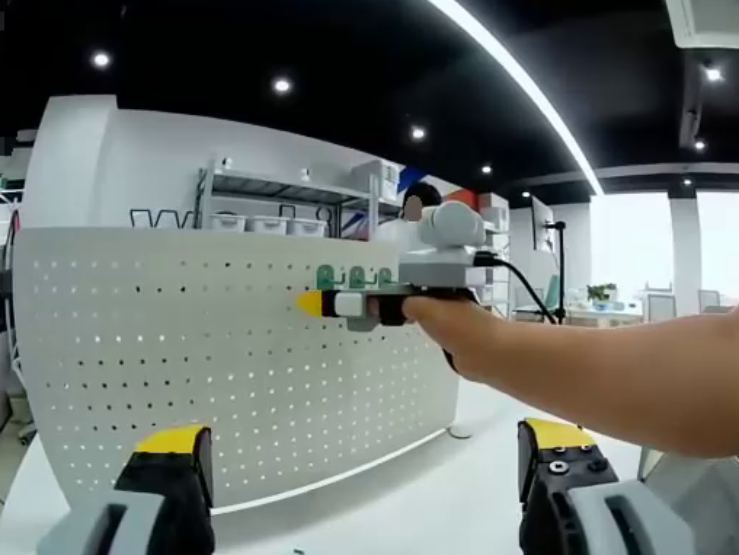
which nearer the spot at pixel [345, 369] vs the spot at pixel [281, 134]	The spot at pixel [345, 369].
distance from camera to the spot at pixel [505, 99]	2.69m.
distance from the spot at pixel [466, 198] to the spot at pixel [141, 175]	4.66m.
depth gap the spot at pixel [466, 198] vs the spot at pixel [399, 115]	1.79m.
